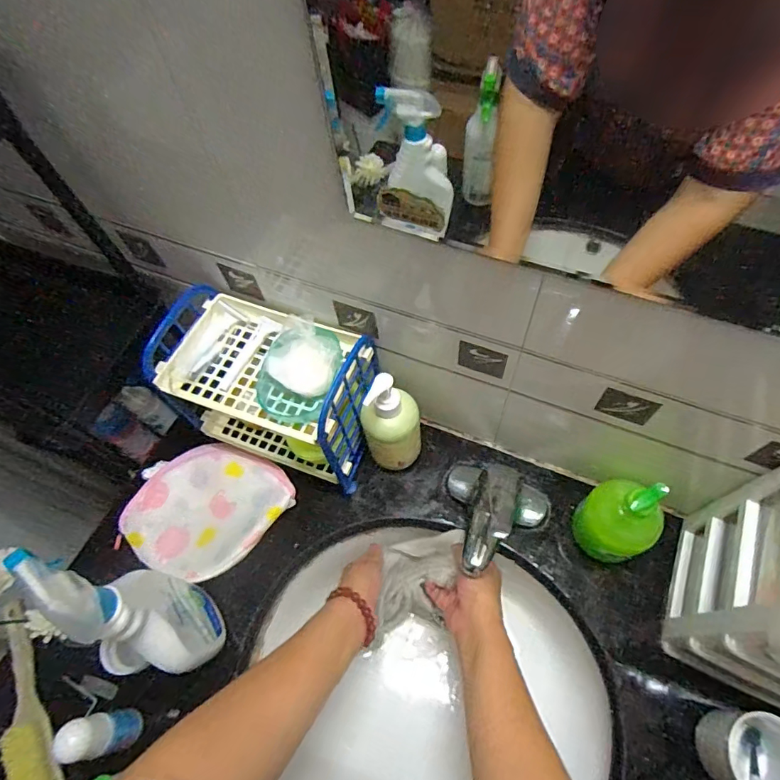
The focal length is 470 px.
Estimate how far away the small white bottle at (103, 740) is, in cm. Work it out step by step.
Edge pixels: (52, 748), (143, 722)
True span ≈ 9.7 cm
Span in pixels = √((143 - 52)² + (748 - 722)²) = 95 px
Depth = focal length × true span / span in pixels = 470 × 9.7 / 95 = 48.0 cm
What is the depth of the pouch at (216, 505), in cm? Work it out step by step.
Edge pixels: (252, 455), (148, 568)
True span ≈ 20.2 cm
Span in pixels = √((252 - 148)² + (568 - 455)²) = 154 px
Depth = focal length × true span / span in pixels = 470 × 20.2 / 154 = 61.6 cm
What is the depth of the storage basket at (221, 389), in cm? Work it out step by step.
Edge pixels: (141, 353), (365, 447)
True span ≈ 30.7 cm
Span in pixels = √((365 - 141)² + (447 - 353)²) = 243 px
Depth = focal length × true span / span in pixels = 470 × 30.7 / 243 = 59.4 cm
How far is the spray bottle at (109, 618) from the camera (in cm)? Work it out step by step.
Edge pixels: (10, 583), (224, 619)
True span ≈ 20.6 cm
Span in pixels = √((224 - 10)² + (619 - 583)²) = 217 px
Depth = focal length × true span / span in pixels = 470 × 20.6 / 217 = 44.6 cm
